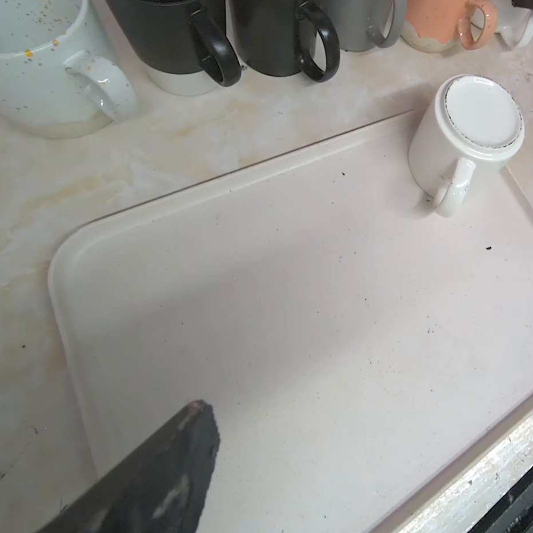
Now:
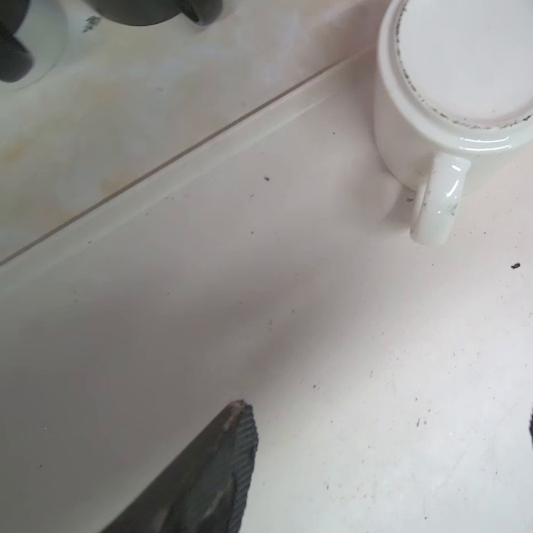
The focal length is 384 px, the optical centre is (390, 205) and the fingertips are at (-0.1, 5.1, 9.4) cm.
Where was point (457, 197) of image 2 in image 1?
[468, 186]
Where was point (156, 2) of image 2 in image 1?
[289, 65]
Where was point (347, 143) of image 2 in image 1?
[392, 162]
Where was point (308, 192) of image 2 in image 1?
[367, 186]
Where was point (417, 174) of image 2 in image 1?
[440, 178]
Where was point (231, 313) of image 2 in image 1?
[316, 248]
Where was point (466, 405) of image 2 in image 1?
[458, 325]
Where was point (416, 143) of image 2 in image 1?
[447, 154]
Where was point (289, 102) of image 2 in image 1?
[360, 133]
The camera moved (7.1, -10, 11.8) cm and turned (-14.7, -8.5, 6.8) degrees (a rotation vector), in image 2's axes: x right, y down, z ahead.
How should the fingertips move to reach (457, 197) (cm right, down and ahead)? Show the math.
In image 1: (468, 186)
Lens distortion: small
With the camera's turn undone = (468, 186) rotated by (14.7, 8.5, -6.8) degrees = (526, 67)
Shift in y = 67 - 197 = -130 px
Pixels from centre = 67 - 205 = -138 px
Depth = (focal length * move down - pixels from centre * move ahead) / shift = (384 * (-10) - (-138) * 11.8) / (-130) = (-3840 - (-1628.4)) / (-130) = -2211.6 / (-130) = 17.0 cm
Right of the camera = (x - centre x) * depth / focal length = (457 - 390) * 17.0 / 384 = 3.0 cm
Down from the camera = (y - centre y) * depth / focal length = (197 - 205) * 17.0 / 384 = -0.4 cm
From the fingertips = (right, down, depth) - fingertips = (3.0, -0.4, 17.0) - (-0.1, 5.1, 9.4) = (3.1, -5.5, 7.6) cm
Between the fingers? no
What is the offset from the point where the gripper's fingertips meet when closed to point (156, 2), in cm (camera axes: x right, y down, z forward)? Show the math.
In image 1: (289, 65)
Lens distortion: small
With the camera's turn undone = (289, 65) rotated by (14.7, 8.5, -6.8) degrees = (315, -42)
Shift in x = 315 - 156 = 159 px
Pixels from centre = 315 - 390 = -75 px
Depth = (focal length * move right - pixels from centre * move ahead) / shift = (384 * 7.1 - (-75) * 11.8) / 159 = (2726.4 - (-885)) / 159 = 3611.4 / 159 = 22.7 cm
Right of the camera ≈ -13.9 cm
Down from the camera ≈ -11.3 cm
From the fingertips = (right, down, depth) - fingertips = (-13.9, -11.3, 22.7) - (-0.1, 5.1, 9.4) = (-13.8, -16.4, 13.3) cm
Between the fingers? no
